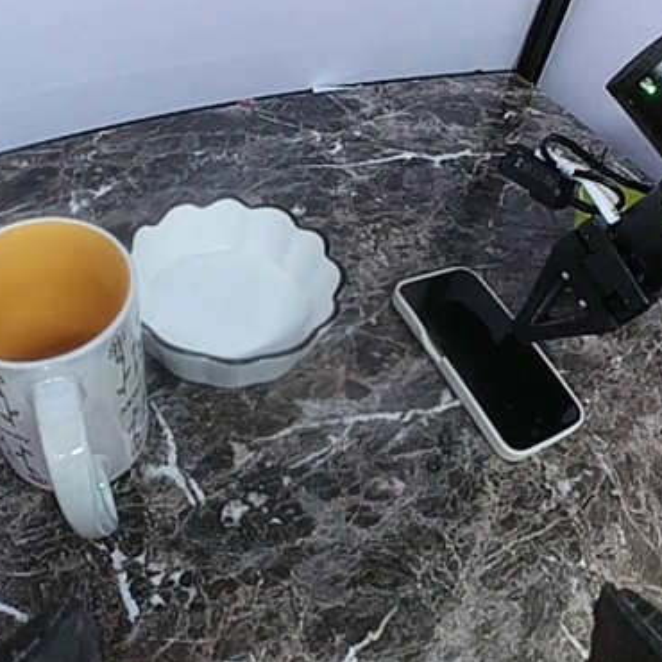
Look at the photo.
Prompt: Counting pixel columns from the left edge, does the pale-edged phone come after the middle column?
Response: yes

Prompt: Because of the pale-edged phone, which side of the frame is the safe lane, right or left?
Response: left

